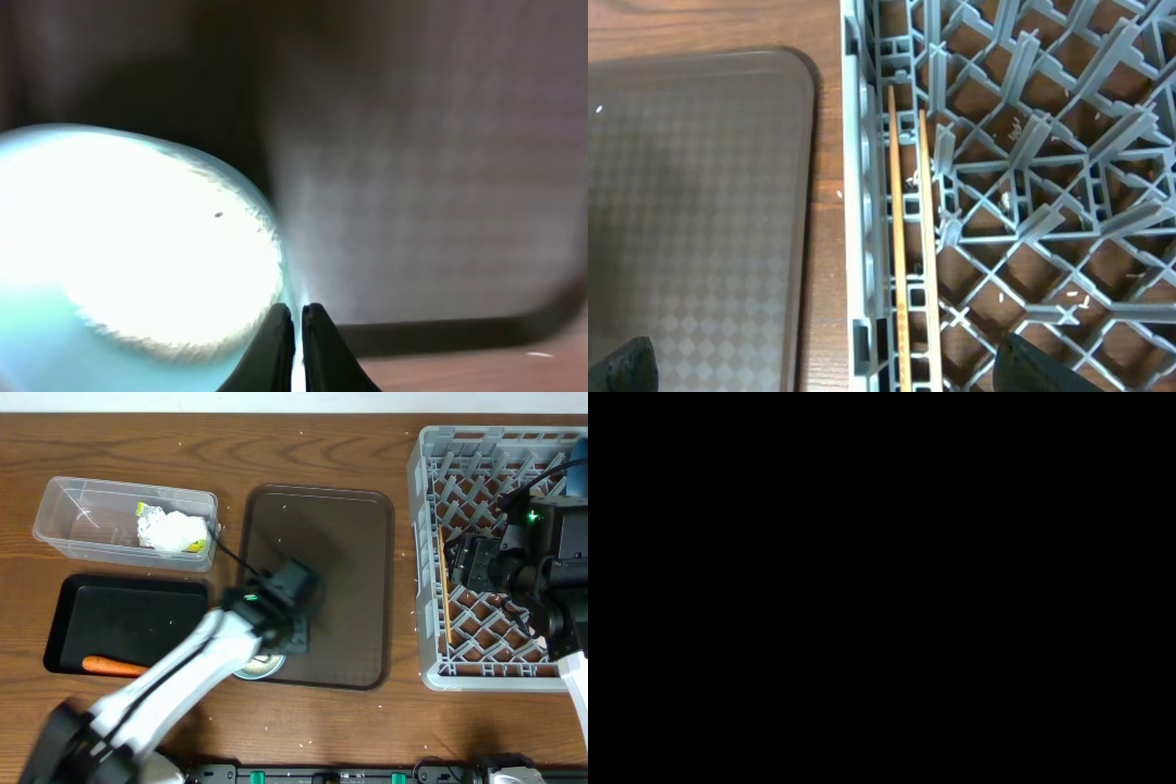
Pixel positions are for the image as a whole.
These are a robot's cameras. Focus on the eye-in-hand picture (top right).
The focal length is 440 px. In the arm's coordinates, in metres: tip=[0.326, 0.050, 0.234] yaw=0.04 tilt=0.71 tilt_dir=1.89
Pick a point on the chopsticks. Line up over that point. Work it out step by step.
Chopsticks: at (899, 241)
Where the gripper would land: (904, 340)
Gap right in the image ≈ 0.000 m
Gap up in the image ≈ 0.069 m
Image right, in the arm's axes = (cos(yaw), sin(yaw)) = (cos(0.04), sin(0.04)) = (0.999, 0.040)
Image up, in the arm's axes = (-sin(yaw), cos(yaw)) = (-0.040, 0.999)
Move = gap right × image right + gap up × image up = 0.000 × (0.999, 0.040) + 0.069 × (-0.040, 0.999) = (-0.003, 0.069) m
Target = tip + move = (0.326, 0.050) + (-0.003, 0.069) = (0.323, 0.119) m
Distance to move = √((-0.003)² + 0.069²) = 0.069 m
Lined up already (within 0.02 m)? 0.069 ≥ 0.02, so no
